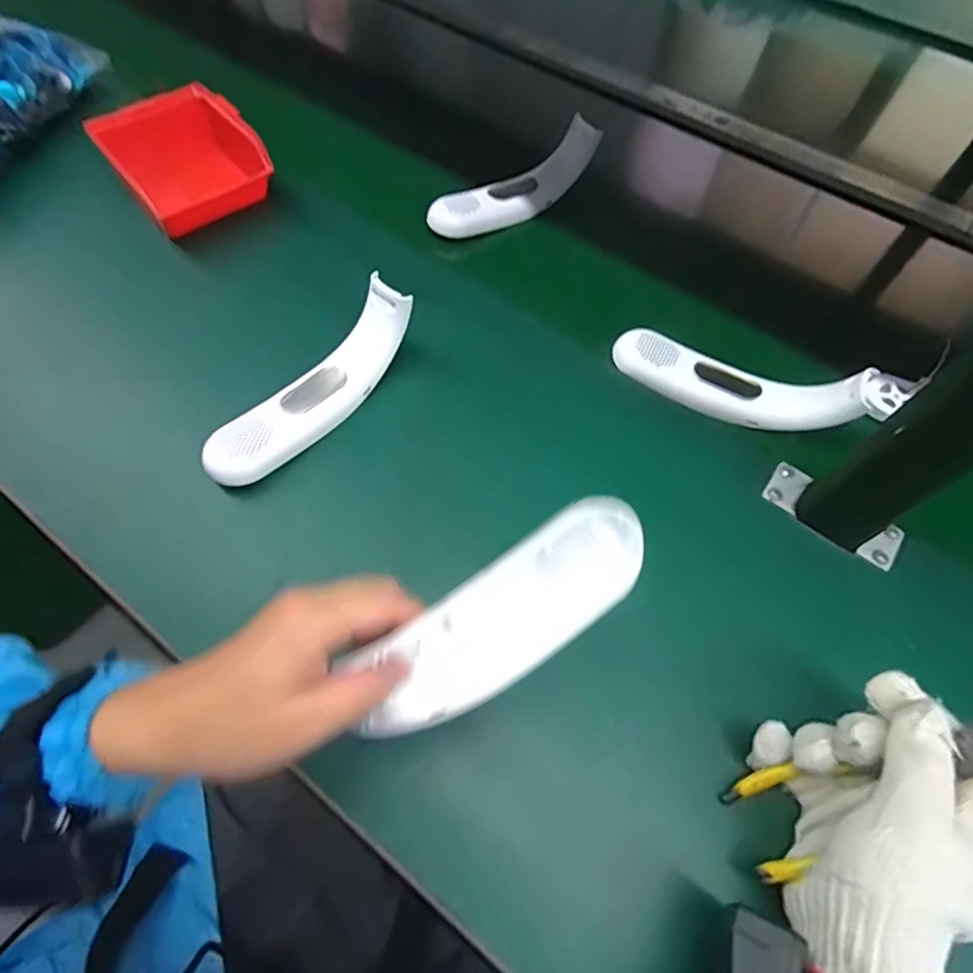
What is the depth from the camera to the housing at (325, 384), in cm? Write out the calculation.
Edges: (410, 296), (221, 485)
Real size parallel to the image plane ≈ 20.8 cm
Apparent size = √((410 - 221)² + (485 - 296)²) = 267 px
Focal length ≈ 550 px
Depth = focal length × real size / apparent size = 550 × 20.8 / 267 = 42.8 cm
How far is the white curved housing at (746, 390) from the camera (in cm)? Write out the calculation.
Edges: (611, 355), (902, 406)
Real size parallel to the image plane ≈ 24.6 cm
Apparent size = √((902 - 611)² + (406 - 355)²) = 295 px
Depth = focal length × real size / apparent size = 550 × 24.6 / 295 = 45.9 cm
